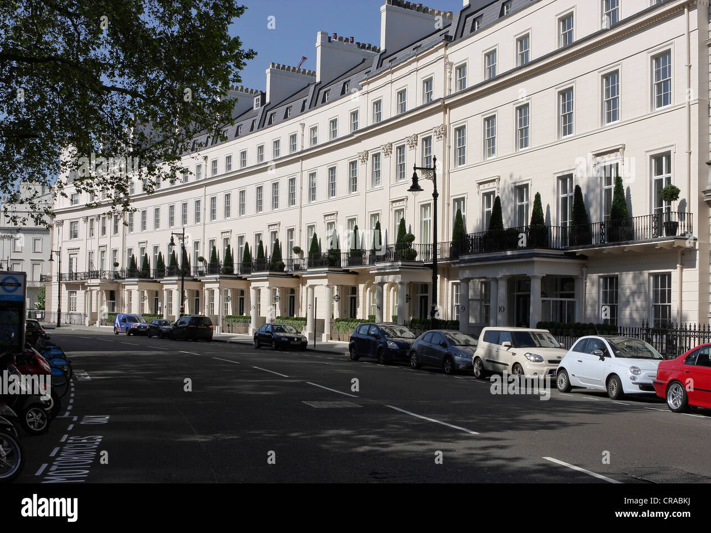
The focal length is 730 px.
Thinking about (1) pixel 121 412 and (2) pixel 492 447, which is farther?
(1) pixel 121 412

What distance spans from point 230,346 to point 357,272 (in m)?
9.86

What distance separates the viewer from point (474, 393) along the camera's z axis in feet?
56.4

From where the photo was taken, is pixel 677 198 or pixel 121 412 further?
pixel 677 198

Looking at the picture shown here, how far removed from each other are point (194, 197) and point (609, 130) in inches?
1793

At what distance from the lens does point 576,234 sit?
29.5 m

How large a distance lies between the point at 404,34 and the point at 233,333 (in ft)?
89.5

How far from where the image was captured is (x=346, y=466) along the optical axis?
8.45 m

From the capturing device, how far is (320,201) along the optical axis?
1997 inches

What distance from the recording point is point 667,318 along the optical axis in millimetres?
26137

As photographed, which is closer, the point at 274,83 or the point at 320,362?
the point at 320,362

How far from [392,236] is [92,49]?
84.9ft

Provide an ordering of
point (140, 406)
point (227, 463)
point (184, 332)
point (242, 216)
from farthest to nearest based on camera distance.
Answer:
point (242, 216) → point (184, 332) → point (140, 406) → point (227, 463)

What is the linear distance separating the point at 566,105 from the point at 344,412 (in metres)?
23.0

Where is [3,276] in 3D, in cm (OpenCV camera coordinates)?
(-829, 24, 1722)

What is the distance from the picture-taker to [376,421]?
12062 mm

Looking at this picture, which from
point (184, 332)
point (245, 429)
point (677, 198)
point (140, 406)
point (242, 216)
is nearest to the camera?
point (245, 429)

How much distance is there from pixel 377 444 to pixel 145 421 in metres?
4.13

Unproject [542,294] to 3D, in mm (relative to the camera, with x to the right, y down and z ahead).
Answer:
(8183, 1230, 31935)

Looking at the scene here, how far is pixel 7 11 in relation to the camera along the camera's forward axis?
60.6 ft

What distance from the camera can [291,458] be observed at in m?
8.87

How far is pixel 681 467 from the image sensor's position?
873 cm

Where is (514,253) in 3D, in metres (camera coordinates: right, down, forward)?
(6.50, -0.53, 29.81)
